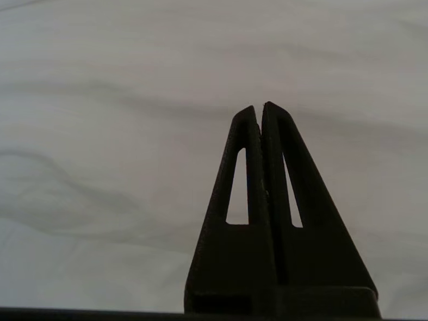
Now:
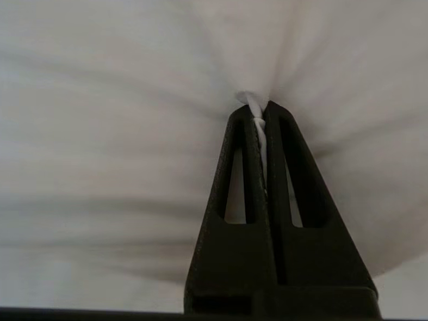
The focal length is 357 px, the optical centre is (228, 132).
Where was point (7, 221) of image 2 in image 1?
[161, 281]
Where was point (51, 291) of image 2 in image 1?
out of view
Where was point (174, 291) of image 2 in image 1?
out of view
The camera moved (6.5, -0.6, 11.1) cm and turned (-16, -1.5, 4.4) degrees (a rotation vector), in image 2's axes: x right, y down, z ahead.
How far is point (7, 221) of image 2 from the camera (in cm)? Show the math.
Match in image 1: (161, 281)
Lens distortion: small
Corrected for the turn = (161, 281) rotated by (16, 1.5, -4.4) degrees = (182, 177)
Parallax in x = 182 − 7 = 175 px
Pixels from centre = 182 − 228 = -46 px
Depth = (focal length × move right − pixels from centre × move ahead) ÷ parallax = (357 × 6.5 − (-46) × 11.1) ÷ 175 = (2320.5 − (-510.6)) ÷ 175 = 2831.1 ÷ 175 = 16.2 cm
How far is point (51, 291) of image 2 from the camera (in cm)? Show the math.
Match in image 1: out of view, so can't triangulate
Estimated depth ≈ 16.1 cm
